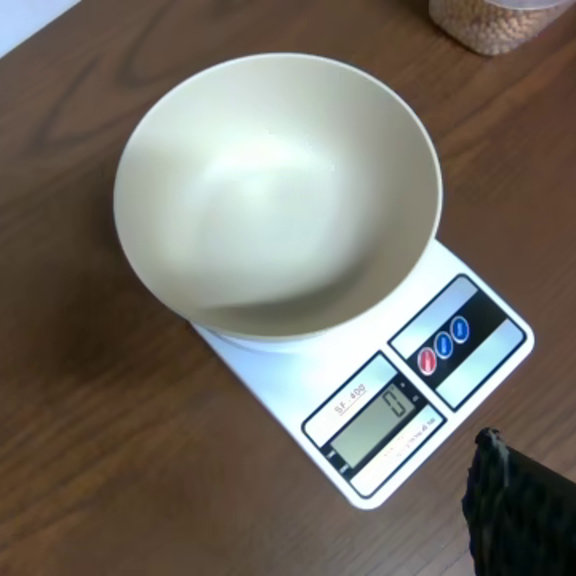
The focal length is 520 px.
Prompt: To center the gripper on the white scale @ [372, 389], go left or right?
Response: Right

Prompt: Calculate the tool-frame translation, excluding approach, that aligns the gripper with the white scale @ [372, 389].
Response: Right: 8.5 centimeters; down: 11.9 centimeters

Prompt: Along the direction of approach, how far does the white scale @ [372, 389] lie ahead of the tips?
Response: 18.1 centimeters

